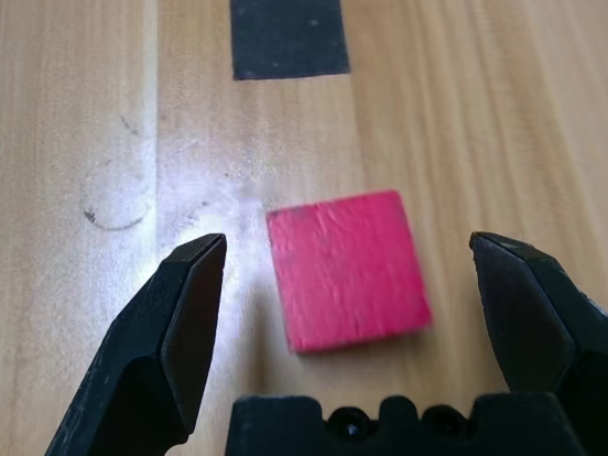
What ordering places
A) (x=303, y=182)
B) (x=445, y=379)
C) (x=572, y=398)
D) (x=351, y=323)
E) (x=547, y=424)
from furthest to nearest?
(x=303, y=182)
(x=445, y=379)
(x=351, y=323)
(x=572, y=398)
(x=547, y=424)

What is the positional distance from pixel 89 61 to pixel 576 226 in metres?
0.205

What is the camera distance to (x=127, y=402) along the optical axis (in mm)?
75

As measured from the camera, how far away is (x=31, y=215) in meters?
0.162

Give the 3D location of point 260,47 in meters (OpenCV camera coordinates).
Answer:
(-0.018, -0.076, 0.184)

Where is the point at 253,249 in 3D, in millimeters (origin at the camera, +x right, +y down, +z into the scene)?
(-18, 8, 159)

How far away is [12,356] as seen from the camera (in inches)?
5.78

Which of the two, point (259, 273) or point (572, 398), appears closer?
point (572, 398)

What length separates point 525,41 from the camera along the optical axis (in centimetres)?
18.4

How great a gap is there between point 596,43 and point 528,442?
191 mm

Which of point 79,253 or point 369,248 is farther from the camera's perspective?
point 79,253

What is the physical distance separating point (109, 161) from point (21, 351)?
7.5 centimetres

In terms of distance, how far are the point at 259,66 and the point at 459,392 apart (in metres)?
0.146

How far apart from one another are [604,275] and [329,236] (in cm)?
10.5

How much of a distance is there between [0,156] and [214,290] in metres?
0.119

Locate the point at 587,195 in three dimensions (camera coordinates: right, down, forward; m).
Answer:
(0.107, -0.012, 0.163)

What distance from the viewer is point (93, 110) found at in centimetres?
17.5

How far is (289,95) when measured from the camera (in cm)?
17.8

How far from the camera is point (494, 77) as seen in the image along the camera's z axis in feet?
0.586

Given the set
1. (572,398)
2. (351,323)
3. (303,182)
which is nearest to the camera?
(572,398)

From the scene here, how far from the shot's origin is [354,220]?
0.126 metres

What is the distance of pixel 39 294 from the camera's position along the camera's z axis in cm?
15.3
